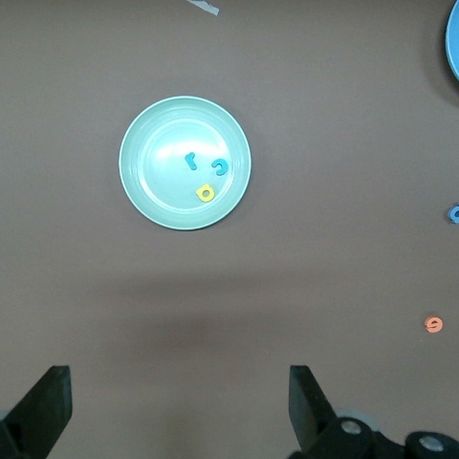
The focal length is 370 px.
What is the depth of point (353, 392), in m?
0.620
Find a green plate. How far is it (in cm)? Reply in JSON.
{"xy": [185, 152], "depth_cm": 56.9}
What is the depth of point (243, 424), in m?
0.628
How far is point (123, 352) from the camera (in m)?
0.615
